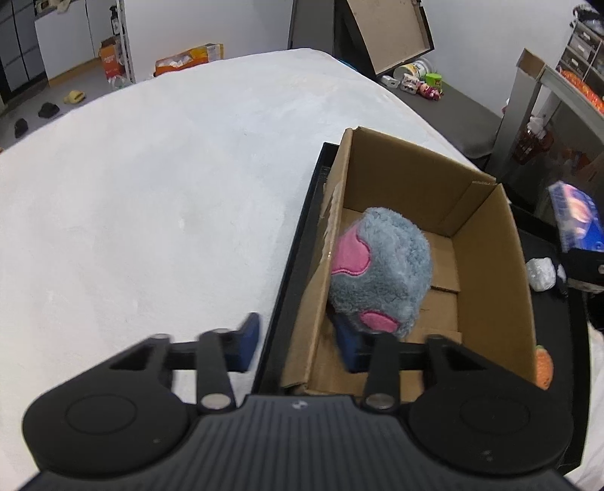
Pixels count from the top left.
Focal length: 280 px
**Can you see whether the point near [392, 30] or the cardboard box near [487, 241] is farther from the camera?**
point near [392, 30]

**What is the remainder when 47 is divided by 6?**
The remainder when 47 is divided by 6 is 5.

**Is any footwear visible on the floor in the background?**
Yes, there is footwear on the floor in the upper left of the photograph.

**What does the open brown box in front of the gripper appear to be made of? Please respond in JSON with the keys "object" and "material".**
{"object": "open brown box", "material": "cardboard"}

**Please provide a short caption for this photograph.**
A robotic gripper is positioned before an open box holding a fuzzy grey and pink item on a white-topped table.

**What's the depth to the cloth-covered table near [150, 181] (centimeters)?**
29.4

